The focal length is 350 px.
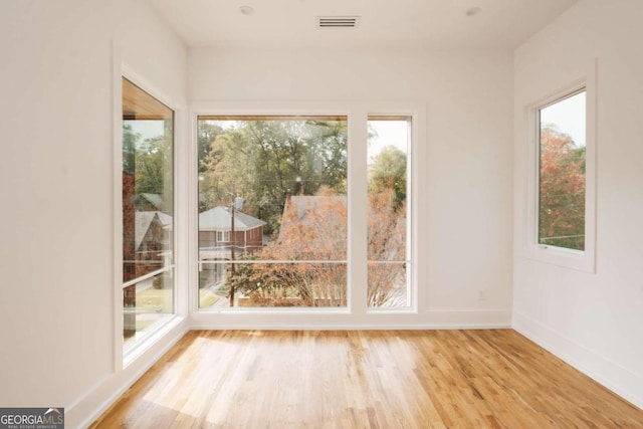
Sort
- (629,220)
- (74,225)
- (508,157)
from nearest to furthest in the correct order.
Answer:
(74,225), (629,220), (508,157)

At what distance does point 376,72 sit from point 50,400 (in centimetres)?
381

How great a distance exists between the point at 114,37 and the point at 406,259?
11.0 feet

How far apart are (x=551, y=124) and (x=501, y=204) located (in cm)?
93

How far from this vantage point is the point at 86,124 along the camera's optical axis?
7.06 feet

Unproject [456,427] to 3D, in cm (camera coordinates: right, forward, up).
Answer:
(80, 211, -127)

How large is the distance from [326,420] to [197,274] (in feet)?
7.74

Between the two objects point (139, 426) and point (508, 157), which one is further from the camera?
point (508, 157)

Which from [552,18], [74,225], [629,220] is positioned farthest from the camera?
[552,18]

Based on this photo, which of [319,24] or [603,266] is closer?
[603,266]

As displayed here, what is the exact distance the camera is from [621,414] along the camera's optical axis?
7.46 feet

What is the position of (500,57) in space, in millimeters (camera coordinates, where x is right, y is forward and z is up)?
(1969, 3885, 1721)

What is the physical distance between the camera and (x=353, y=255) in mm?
3887

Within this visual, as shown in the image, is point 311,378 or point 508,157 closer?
point 311,378

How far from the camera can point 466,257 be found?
391cm

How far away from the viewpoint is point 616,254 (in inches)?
103

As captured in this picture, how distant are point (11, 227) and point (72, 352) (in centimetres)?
84

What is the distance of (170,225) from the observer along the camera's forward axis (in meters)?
3.63

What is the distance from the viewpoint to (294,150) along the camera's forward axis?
3.99 m

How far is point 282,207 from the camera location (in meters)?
3.99

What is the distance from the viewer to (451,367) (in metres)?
2.93

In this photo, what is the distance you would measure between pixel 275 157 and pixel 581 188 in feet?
9.63

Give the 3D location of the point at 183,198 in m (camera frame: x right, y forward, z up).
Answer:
(-1.49, 3.81, 0.17)
